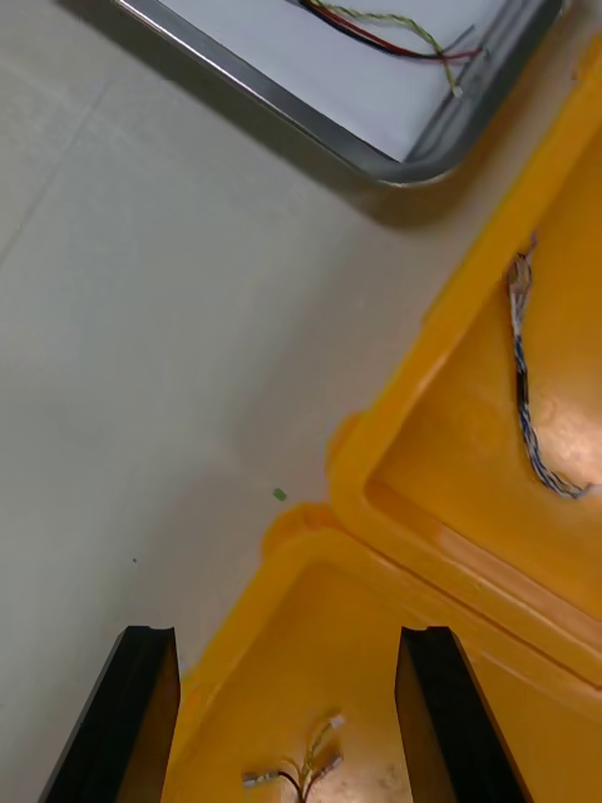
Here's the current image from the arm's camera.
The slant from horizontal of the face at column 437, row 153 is 37°.
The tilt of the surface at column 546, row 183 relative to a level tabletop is 3°.
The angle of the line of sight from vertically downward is 6°.
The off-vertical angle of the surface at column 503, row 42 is 81°.
